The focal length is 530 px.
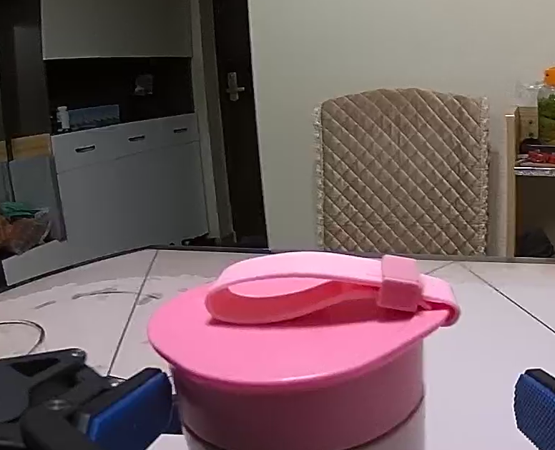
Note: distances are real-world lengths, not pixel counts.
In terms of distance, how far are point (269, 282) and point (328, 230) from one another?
45.16 inches

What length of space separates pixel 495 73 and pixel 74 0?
6.550 feet

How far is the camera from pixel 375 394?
13.5cm

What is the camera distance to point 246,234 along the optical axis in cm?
329.7

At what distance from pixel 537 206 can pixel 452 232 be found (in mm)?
227

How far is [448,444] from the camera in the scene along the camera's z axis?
0.283 m

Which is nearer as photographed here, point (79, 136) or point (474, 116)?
point (474, 116)

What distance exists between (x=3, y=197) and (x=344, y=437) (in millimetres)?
2580

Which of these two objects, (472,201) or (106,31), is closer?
(472,201)

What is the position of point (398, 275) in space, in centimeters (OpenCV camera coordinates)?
(3.5, 1.5, 15.3)

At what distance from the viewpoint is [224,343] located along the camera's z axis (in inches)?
5.74

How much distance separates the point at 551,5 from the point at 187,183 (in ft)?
7.808

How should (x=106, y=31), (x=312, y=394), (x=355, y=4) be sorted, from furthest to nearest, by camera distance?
(x=106, y=31) > (x=355, y=4) > (x=312, y=394)

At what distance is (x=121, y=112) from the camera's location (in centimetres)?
294.6

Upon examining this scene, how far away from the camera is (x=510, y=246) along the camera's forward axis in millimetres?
960

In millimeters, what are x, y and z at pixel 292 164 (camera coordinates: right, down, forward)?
(41, -173, 1522)

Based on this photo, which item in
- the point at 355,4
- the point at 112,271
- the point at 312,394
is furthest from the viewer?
the point at 355,4

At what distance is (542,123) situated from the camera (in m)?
1.081

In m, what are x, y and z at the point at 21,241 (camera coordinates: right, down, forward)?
(-1.128, 0.062, 2.146)

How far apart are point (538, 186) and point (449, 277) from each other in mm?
741

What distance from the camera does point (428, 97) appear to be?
3.867 feet

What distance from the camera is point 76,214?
239.7cm

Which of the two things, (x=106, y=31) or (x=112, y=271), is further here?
(x=106, y=31)
